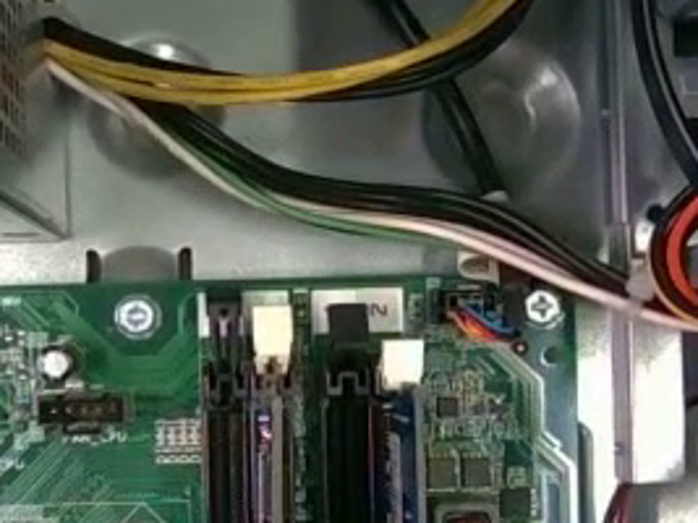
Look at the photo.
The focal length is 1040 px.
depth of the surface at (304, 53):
7.9 inches
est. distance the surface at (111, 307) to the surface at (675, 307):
3.8 inches
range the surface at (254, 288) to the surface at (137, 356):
1.0 inches
